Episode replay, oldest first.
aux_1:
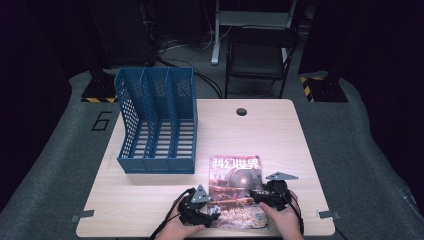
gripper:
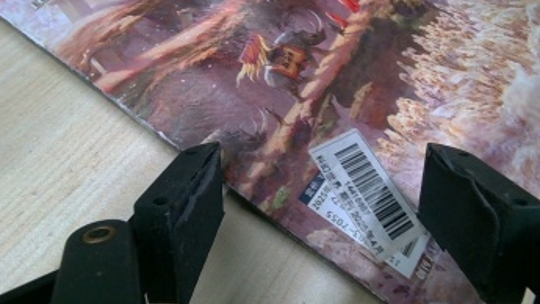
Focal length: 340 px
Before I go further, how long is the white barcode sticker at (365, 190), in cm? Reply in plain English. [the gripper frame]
It's 4.0 cm long.
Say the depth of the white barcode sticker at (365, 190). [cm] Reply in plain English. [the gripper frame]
Estimated at 10.8 cm.
